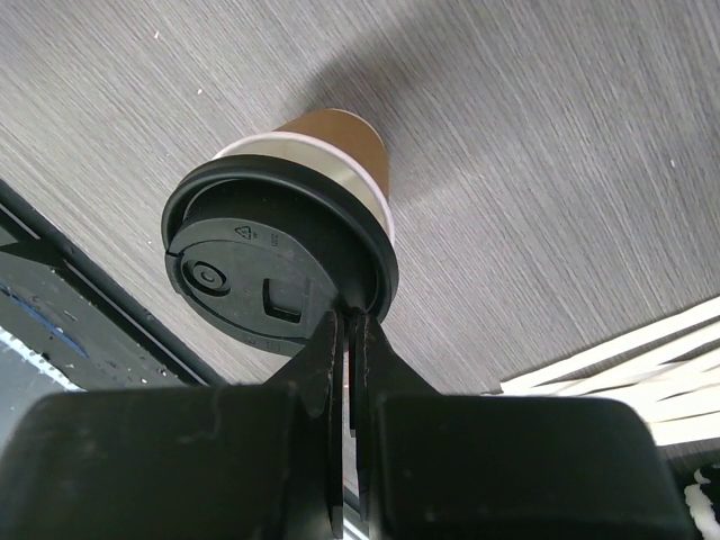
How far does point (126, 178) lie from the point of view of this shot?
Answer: Roughly 29.5 centimeters.
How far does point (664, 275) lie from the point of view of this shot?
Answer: Roughly 27.2 centimeters.
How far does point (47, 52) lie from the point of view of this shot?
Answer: Roughly 25.5 centimeters.
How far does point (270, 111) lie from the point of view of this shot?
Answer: Roughly 25.4 centimeters.
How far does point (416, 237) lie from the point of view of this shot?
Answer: Roughly 28.5 centimeters.
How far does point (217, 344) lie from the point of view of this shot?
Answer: Roughly 37.4 centimeters.
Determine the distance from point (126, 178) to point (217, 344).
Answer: Approximately 15.3 centimeters.
